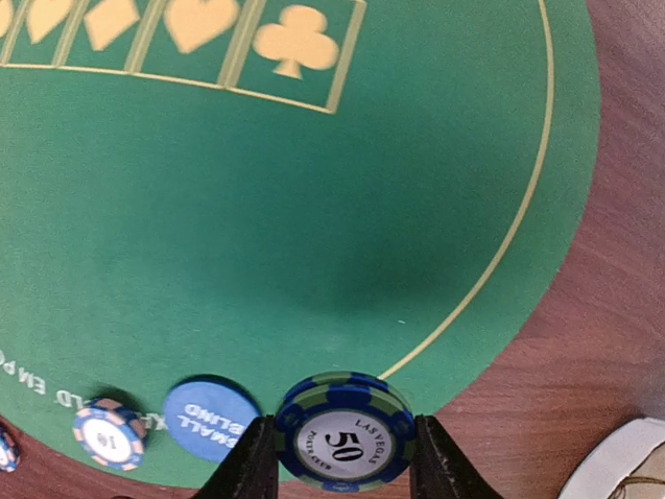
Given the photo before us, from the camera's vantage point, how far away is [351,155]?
13.6cm

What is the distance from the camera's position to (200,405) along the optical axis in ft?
0.474

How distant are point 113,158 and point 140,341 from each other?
8.2 centimetres

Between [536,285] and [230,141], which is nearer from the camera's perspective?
[230,141]

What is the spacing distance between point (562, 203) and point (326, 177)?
0.380ft

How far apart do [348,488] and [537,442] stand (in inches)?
6.25

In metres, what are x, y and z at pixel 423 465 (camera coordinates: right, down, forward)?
(0.024, 0.058, 0.081)

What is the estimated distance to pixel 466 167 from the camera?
0.141 metres

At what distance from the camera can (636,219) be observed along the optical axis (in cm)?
15.7

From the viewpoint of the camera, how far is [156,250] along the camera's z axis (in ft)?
0.444

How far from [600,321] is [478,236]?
0.350 feet

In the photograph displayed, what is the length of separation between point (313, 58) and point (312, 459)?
0.465 ft

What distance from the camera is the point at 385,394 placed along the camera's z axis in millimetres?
83

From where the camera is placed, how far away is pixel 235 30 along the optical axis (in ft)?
0.405

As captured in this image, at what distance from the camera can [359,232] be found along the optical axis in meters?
0.142

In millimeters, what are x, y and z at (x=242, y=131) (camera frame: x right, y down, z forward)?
(-35, -46, 131)

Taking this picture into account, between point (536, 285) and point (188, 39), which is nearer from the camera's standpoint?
point (188, 39)

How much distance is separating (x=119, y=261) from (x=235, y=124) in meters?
0.077

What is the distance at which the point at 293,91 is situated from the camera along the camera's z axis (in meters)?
0.130

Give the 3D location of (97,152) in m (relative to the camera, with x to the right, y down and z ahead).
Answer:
(-0.102, -0.041, 0.126)
